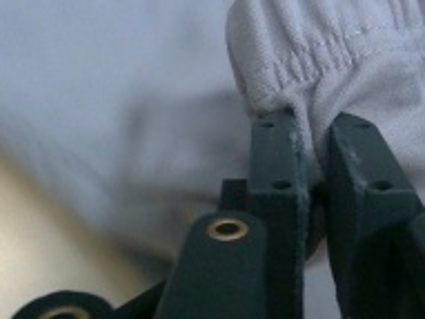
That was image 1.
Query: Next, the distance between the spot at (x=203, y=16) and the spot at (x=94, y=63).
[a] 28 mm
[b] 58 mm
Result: [b]
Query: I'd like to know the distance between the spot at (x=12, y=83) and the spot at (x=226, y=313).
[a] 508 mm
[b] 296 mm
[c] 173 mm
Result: [c]
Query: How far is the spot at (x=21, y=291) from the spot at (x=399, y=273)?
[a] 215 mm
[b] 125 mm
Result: [b]
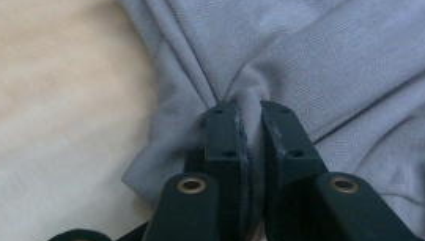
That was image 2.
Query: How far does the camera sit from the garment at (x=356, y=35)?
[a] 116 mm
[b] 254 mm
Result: [a]
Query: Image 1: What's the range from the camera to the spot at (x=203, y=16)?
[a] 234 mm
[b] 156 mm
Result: [a]
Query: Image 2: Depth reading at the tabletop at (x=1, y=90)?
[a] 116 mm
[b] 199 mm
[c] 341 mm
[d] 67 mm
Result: [a]
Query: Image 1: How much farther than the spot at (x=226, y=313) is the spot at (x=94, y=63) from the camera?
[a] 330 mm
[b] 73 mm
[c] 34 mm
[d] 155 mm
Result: [d]
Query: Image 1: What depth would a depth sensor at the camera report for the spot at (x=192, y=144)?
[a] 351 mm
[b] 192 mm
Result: [b]
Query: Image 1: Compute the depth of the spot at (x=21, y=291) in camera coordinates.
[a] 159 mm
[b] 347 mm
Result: [a]
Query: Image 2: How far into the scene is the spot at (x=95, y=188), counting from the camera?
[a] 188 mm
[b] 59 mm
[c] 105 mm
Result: [c]
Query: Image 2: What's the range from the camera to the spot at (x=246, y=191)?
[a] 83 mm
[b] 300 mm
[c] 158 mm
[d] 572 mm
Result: [a]
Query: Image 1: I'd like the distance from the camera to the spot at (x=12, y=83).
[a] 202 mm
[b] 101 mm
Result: [a]
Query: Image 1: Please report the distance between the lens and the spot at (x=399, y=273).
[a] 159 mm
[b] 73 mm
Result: [b]
